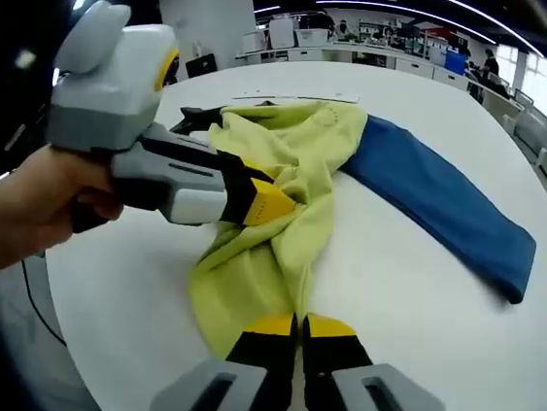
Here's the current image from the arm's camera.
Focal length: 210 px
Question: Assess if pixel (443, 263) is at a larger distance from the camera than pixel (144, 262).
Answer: No

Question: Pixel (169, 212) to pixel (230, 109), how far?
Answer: 9.9 inches

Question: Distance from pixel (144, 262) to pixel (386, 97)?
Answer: 19.9 inches

